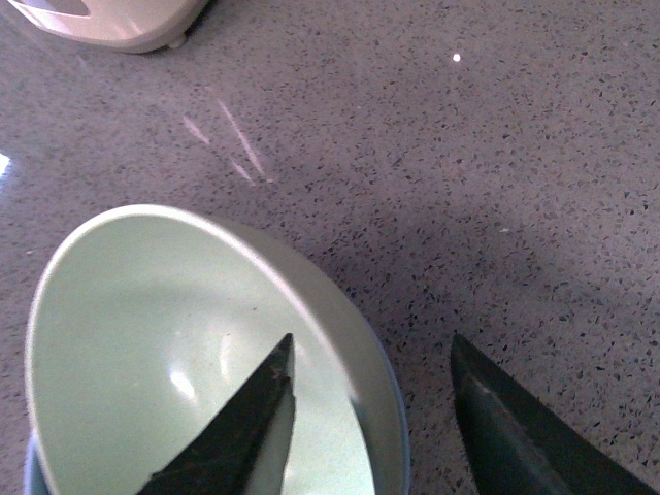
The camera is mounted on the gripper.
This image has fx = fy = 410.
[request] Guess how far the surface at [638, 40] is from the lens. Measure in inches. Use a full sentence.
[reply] The estimated depth of the surface at [638, 40] from the camera is 7.8 in.
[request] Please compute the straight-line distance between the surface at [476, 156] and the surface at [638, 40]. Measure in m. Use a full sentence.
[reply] distance from the surface at [476, 156] to the surface at [638, 40] is roughly 0.096 m
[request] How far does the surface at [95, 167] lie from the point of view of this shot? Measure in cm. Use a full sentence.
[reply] The surface at [95, 167] is at a depth of 26.4 cm.
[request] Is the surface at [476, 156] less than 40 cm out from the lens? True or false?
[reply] True.
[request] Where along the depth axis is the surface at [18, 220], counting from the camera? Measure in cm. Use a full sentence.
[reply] In camera coordinates, the surface at [18, 220] has a depth of 26.7 cm.
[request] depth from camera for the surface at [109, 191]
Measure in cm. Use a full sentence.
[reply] Along the camera's viewing axis, the surface at [109, 191] is 25.4 cm out.
